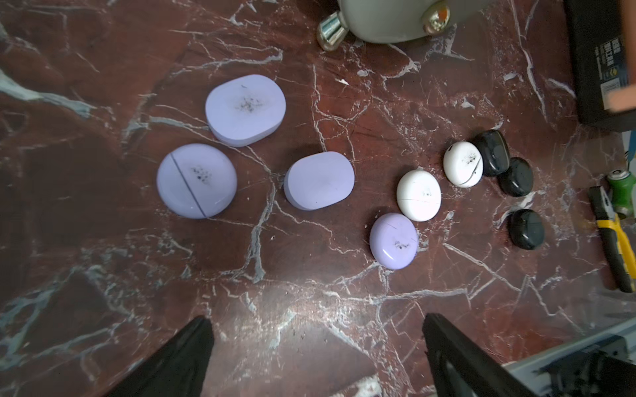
the depth at point <313, 44>? In mm, please.
=> 217 millimeters
Does point <481, 256> fall at a range of less than 100 millimeters from the camera? Reply YES or NO.
=> NO
When you look at this photo, can you tell me which of the two, point <571, 25> or point <171, 134>, is positioned farther away from the camera that took it?
=> point <571, 25>
Point <298, 281> — depth? In mm, please.
=> 189 millimeters
Give me the range from the camera to point <392, 356>. In mm, please.
=> 215 millimeters
Please give distance of point <481, 256> from point <313, 44>. In mm, please.
=> 296 millimeters
